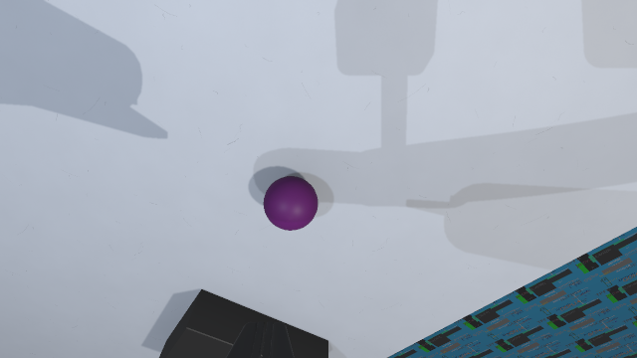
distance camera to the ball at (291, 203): 24 centimetres.
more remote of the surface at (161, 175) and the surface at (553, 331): The surface at (553, 331).
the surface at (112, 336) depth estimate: 41 centimetres.
